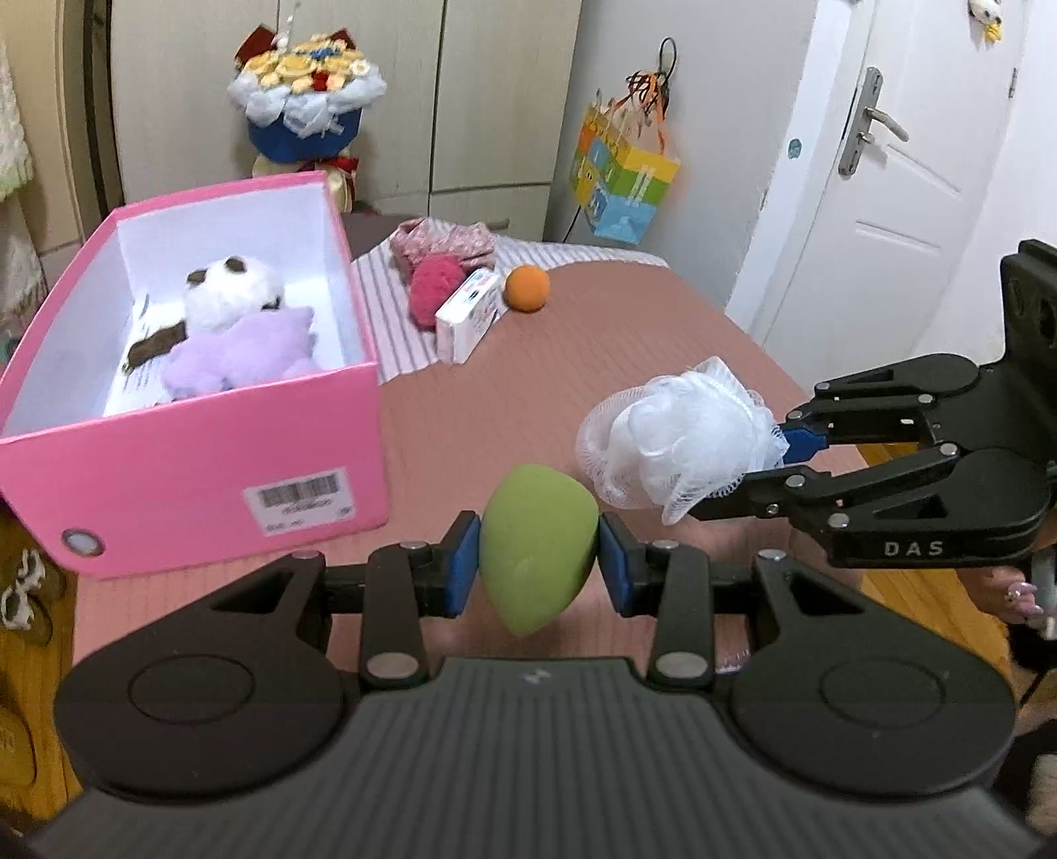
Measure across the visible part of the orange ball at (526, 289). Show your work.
True size: about 4.3 cm
Edges: (523, 312), (531, 265)
Size in the image = sqrt((531 - 523)^2 + (312 - 265)^2) = 48 px
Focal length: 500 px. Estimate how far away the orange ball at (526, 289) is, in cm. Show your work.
Depth = focal length * true size / size in the image = 500 * 4.3 / 48 = 44.8 cm
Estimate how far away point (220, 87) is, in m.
0.656
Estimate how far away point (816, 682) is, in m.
0.051
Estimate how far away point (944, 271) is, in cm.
102.9
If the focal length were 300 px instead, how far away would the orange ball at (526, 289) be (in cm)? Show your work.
Depth = focal length * true size / size in the image = 300 * 4.3 / 48 = 26.9 cm
